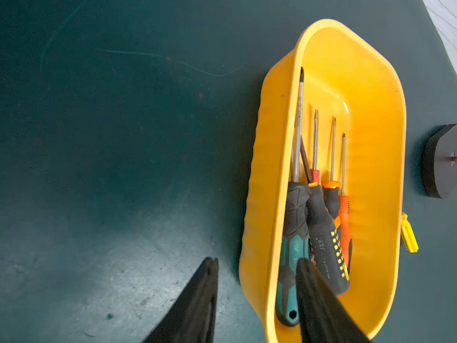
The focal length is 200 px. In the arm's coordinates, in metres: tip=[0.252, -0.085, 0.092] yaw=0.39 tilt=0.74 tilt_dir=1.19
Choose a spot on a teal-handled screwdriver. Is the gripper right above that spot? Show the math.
Teal-handled screwdriver: pixel (296, 234)
Spot straight below the gripper: (204, 227)
Gap right in the picture ≈ 0.059 m
Gap up in the picture ≈ -0.005 m
Picture right, in the arm's axes = (cos(yaw), sin(yaw)) = (cos(0.39), sin(0.39)) = (0.925, 0.380)
Picture up, in the arm's axes = (-sin(yaw), cos(yaw)) = (-0.380, 0.925)
Move = gap right · picture right + gap up · picture up = 0.059 · (0.925, 0.380) + (-0.005) · (-0.380, 0.925) = (0.056, 0.018) m
Goal = tip + move = (0.252, -0.085) + (0.056, 0.018) = (0.308, -0.067) m
Distance to move = √(0.056² + 0.018²) = 0.059 m
Lined up (within 0.02 m)? 0.059 ≥ 0.02, so no
